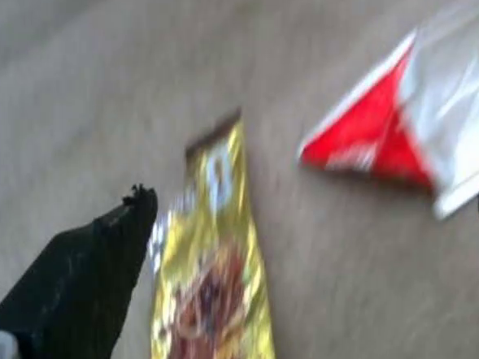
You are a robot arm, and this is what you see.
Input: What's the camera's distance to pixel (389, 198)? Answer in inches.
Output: 9.2 inches
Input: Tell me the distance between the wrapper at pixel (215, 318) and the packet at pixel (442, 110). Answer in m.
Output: 0.164 meters
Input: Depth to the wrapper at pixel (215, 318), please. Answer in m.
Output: 0.220 meters
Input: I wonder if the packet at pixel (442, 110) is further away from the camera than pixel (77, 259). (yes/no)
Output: Yes
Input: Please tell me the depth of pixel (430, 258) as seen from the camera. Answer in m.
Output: 0.208 meters
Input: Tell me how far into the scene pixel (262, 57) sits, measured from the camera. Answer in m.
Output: 0.334 meters
